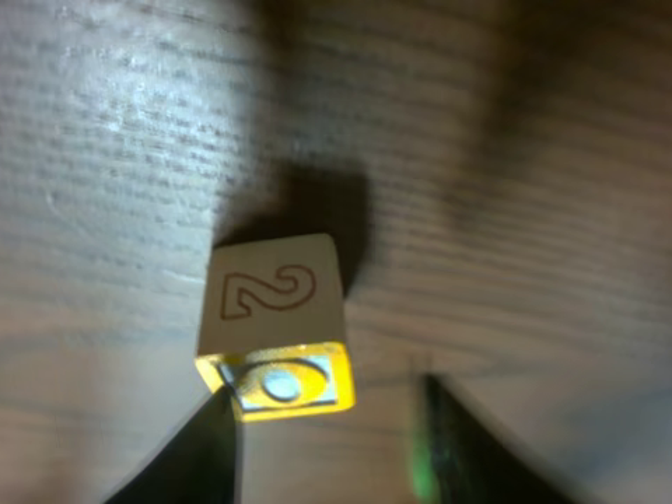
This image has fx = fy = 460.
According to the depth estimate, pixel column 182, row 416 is 6.8 inches from the camera.
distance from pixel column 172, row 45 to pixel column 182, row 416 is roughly 5.6 inches
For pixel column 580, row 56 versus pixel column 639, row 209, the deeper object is pixel column 639, row 209.
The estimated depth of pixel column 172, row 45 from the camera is 2.9 inches.
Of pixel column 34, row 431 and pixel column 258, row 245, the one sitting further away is pixel column 34, row 431.
